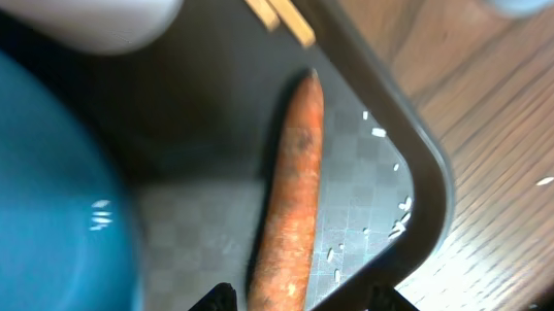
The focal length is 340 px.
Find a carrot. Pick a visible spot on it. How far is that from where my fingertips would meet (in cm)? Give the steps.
Where the fingertips would meet: at (296, 300), depth ≈ 9.5 cm
Carrot: at (280, 280), depth ≈ 15.0 cm
Forward = object depth - fingertip depth = 15.0 - 9.5 = 5.5 cm
Right of the fingertips ≈ -0.8 cm
Down from the fingertips ≈ 1.1 cm
Distance = √(forward² + right² + down²) = √(5.5² + (-0.8)² + 1.1²) = 5.7 cm
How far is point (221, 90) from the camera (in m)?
0.154
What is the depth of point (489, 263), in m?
0.192
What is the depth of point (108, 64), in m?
0.147
